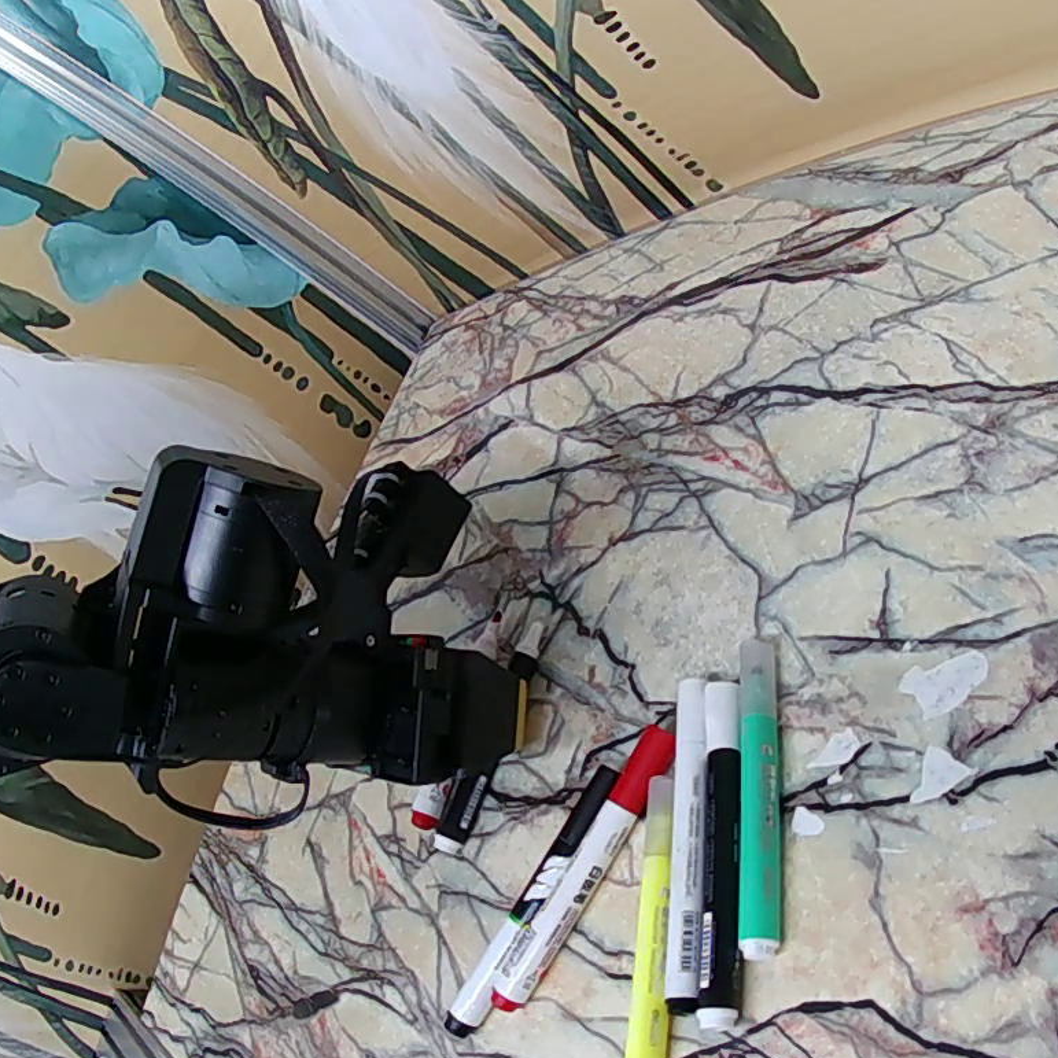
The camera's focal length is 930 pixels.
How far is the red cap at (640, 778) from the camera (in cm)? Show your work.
True span ≈ 3.8 cm
Edges: (625, 808), (666, 730)
Span in the image = √((666 - 625)² + (808 - 730)²) = 88 px
Distance = focal length × true span / span in the image = 930 × 3.8 / 88 = 40.2 cm
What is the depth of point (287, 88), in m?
0.645
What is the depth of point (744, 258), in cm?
54.1
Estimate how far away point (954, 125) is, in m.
0.453
